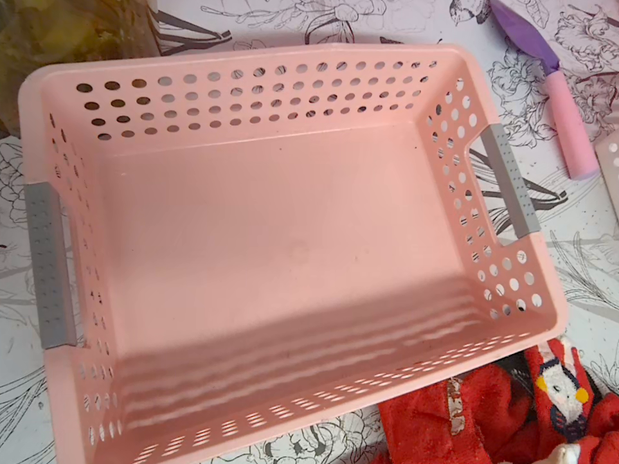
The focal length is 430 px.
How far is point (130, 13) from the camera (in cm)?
26.4
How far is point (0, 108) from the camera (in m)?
0.278
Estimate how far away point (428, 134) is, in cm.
37.6
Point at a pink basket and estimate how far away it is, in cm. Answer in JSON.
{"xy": [296, 276], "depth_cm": 32.4}
